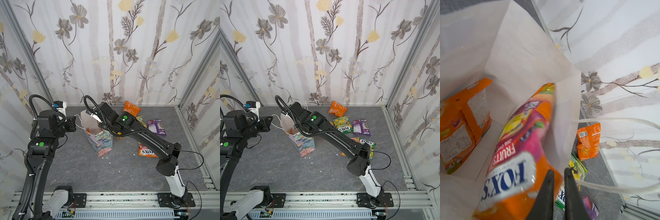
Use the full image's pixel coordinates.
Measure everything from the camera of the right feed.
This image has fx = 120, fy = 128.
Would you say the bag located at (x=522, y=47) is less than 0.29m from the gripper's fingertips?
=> yep
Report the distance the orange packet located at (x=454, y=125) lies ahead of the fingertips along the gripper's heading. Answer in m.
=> 0.098m
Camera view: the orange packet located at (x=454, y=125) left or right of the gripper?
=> left
